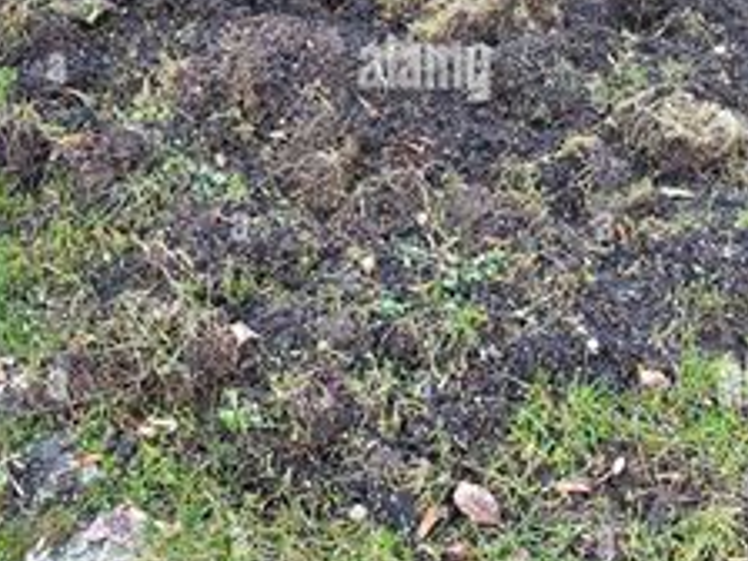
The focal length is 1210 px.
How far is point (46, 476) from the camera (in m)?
2.631
